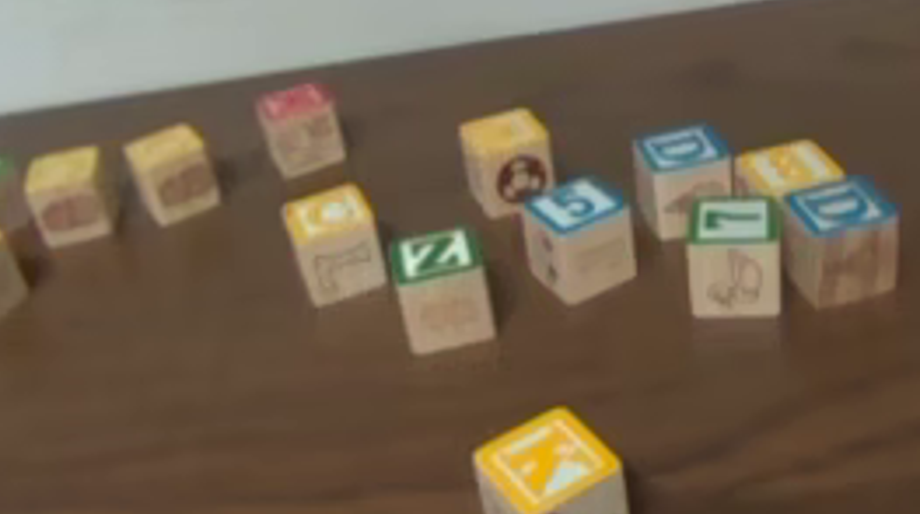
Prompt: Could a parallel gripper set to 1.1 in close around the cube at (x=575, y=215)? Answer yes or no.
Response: No.

